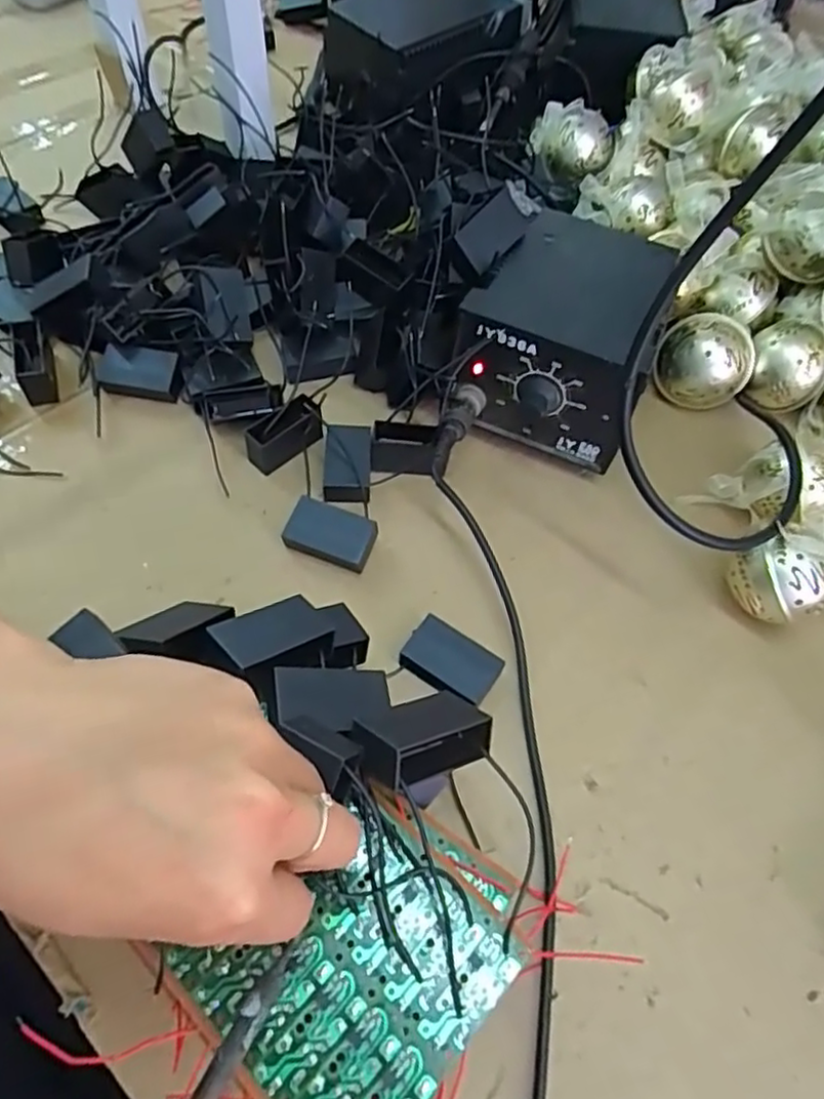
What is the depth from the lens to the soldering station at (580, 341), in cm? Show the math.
Edges: (588, 222), (519, 442)
Physical span across the line of sight ≈ 14.7 cm
Apparent span = √((588 - 519)² + (442 - 222)²) = 231 px
Focal length ≈ 680 px
Distance = focal length · physical span / apparent span = 680 · 14.7 / 231 = 43.3 cm
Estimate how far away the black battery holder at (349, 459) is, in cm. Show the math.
Edges: (349, 425), (345, 502)
Physical span across the line of sight ≈ 4.8 cm
Apparent span = √((349 - 345)² + (502 - 425)²) = 77 px
Distance = focal length · physical span / apparent span = 680 · 4.8 / 77 = 42.4 cm
